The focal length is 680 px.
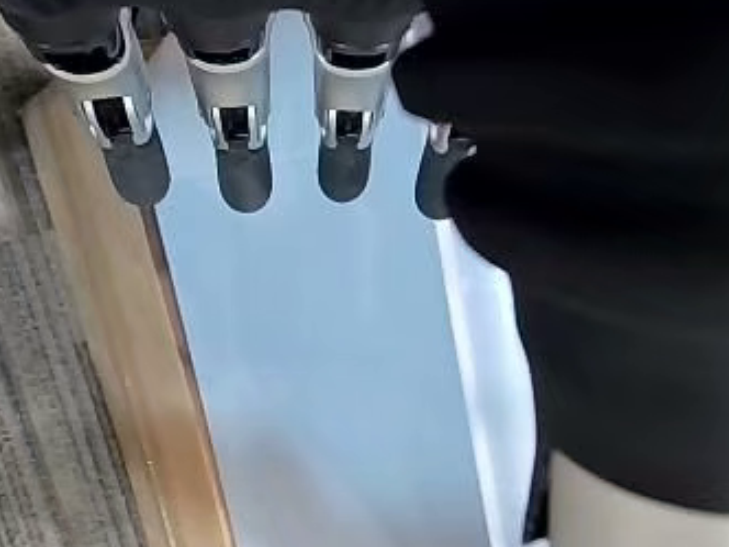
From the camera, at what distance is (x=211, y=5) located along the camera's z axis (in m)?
0.085

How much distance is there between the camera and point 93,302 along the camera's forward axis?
1.686 ft

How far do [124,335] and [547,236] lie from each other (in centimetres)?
46.1

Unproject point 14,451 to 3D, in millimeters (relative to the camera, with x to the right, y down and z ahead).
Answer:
(-283, 143, 518)

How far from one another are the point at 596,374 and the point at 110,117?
0.112 metres

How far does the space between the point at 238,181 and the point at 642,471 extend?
0.129 metres

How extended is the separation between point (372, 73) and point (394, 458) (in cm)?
13.9

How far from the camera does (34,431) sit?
527 millimetres

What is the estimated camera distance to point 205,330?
385mm

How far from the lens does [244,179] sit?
175 millimetres

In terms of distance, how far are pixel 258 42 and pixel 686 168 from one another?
10.4 cm

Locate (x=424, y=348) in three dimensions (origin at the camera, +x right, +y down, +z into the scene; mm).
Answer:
(18, 23, 208)

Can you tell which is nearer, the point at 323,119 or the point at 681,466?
the point at 681,466

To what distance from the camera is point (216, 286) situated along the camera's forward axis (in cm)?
35.7

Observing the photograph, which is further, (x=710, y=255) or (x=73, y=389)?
(x=73, y=389)

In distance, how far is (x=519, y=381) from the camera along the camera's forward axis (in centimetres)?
18.1

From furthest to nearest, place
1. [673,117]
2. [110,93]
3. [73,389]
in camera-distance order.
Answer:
[73,389] → [110,93] → [673,117]

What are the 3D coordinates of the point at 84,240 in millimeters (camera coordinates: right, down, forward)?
(-207, -25, 493)

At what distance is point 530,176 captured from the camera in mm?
65

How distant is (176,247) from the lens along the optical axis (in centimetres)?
39.3

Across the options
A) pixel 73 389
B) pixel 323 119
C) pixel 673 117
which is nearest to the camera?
pixel 673 117

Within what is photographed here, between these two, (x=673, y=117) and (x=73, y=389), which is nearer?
(x=673, y=117)
